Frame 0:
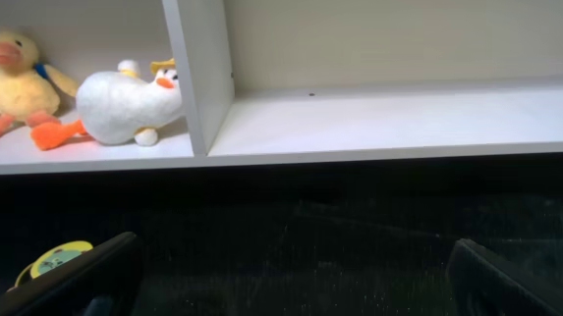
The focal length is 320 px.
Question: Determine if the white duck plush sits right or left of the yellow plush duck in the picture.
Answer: right

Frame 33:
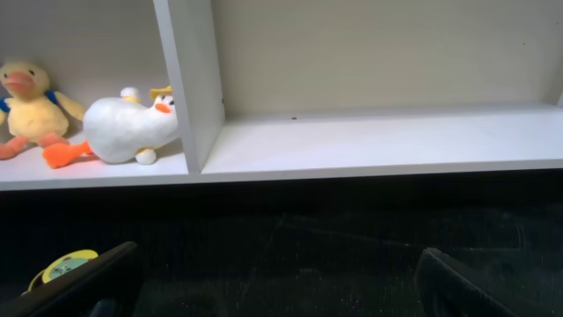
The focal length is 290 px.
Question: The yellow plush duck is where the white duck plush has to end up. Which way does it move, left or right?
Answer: left

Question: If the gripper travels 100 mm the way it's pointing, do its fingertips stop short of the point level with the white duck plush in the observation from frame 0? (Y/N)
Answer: Y.

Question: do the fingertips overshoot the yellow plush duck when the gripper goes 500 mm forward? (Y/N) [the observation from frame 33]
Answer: Y.

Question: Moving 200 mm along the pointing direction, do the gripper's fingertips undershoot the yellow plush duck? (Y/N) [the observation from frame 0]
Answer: Y.

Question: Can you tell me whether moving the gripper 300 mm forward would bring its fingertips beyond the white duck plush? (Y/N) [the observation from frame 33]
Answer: Y.

